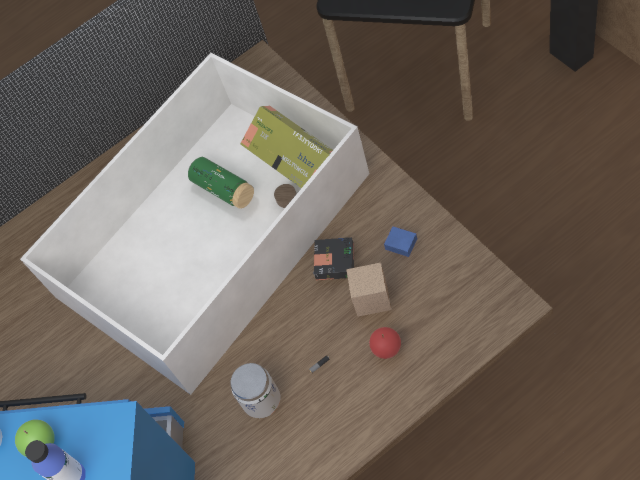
Operator: What's the depth to the block located at (400, 241)? Use a full sentence.
Robot: The depth of the block located at (400, 241) is 1.98 m.
Operator: what is distance of the jar located at (220, 182) to the camera
Use a full sentence.
Robot: The jar located at (220, 182) is at a depth of 2.09 m.
Operator: 0.82 m — is the box located at (333, 258) closer than that to the camera?
Robot: no
